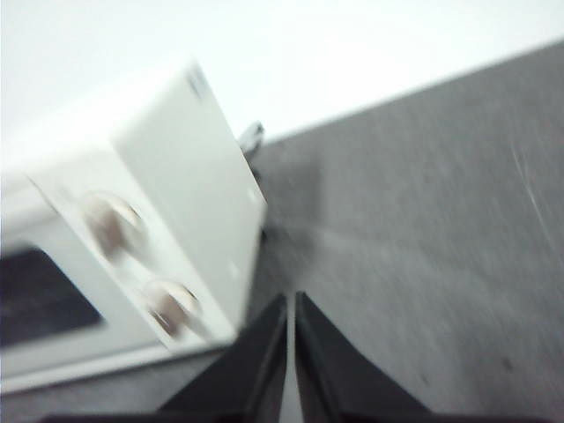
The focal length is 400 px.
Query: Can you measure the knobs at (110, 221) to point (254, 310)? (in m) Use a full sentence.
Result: Between the knobs at (110, 221) and point (254, 310), the distance is 0.168 metres.
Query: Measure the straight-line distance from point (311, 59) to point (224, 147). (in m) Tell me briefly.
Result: The distance separating point (311, 59) and point (224, 147) is roughly 0.341 metres.
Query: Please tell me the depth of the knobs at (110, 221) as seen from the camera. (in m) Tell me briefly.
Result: The depth at the knobs at (110, 221) is 0.255 metres.
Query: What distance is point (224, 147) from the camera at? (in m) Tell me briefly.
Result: By my estimate, point (224, 147) is 0.397 metres from the camera.
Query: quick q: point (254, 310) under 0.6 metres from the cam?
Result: yes
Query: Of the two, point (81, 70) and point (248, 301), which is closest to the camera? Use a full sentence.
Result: Of point (81, 70) and point (248, 301), the lower depth value goes to point (248, 301).
